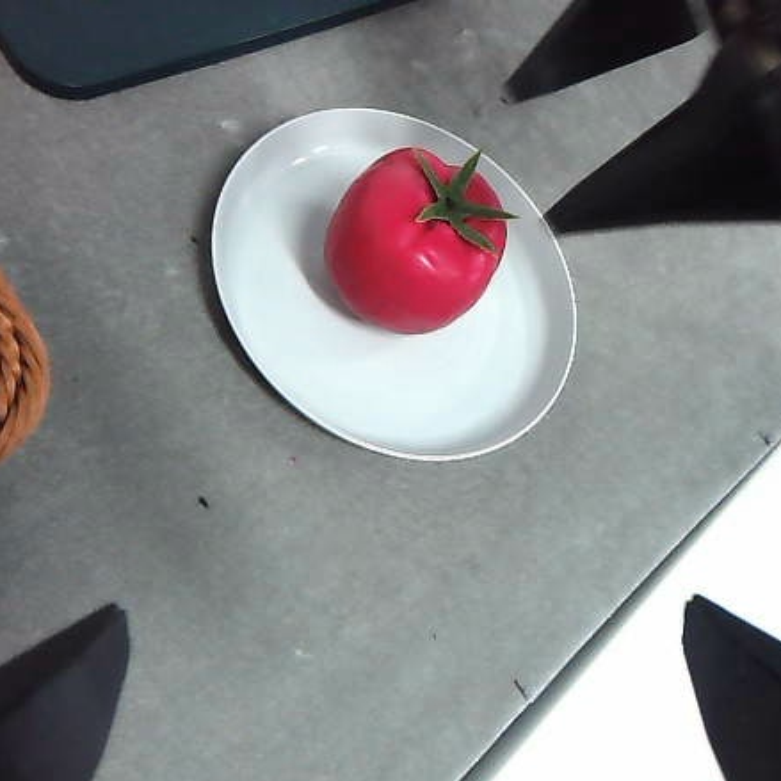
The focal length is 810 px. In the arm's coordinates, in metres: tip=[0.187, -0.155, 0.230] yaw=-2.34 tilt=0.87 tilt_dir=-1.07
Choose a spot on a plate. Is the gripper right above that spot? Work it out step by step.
Plate: pixel (397, 401)
Where the gripper would land: (223, 743)
Error right in the image ≈ 0.065 m
Error up in the image ≈ 0.150 m
Image right, in the arm's axes = (cos(yaw), sin(yaw)) = (cos(-2.34), sin(-2.34)) = (-0.696, -0.718)
Image up, in the arm's axes = (-sin(yaw), cos(yaw)) = (0.718, -0.696)
Move = error right × image right + error up × image up = 0.065 × (-0.696, -0.718) + 0.150 × (0.718, -0.696) = (0.062, -0.151) m
Target = tip + move = (0.187, -0.155) + (0.062, -0.151) = (0.249, -0.306) m
Length of the move = √(0.062² + (-0.151)²) = 0.163 m
Lined up (within 0.02 m)? 0.163 ≥ 0.02, so no
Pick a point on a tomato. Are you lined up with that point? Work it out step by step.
Tomato: pixel (415, 242)
Where the gripper would land: (223, 743)
Error right in the image ≈ 0.051 m
Error up in the image ≈ 0.193 m
Image right, in the arm's axes = (cos(yaw), sin(yaw)) = (cos(-2.34), sin(-2.34)) = (-0.696, -0.718)
Image up, in the arm's axes = (-sin(yaw), cos(yaw)) = (0.718, -0.696)
Move = error right × image right + error up × image up = 0.051 × (-0.696, -0.718) + 0.193 × (0.718, -0.696) = (0.103, -0.171) m
Target = tip + move = (0.187, -0.155) + (0.103, -0.171) = (0.290, -0.326) m
Length of the move = √(0.103² + (-0.171)²) = 0.200 m
Lined up (within 0.02 m)? 0.200 ≥ 0.02, so no
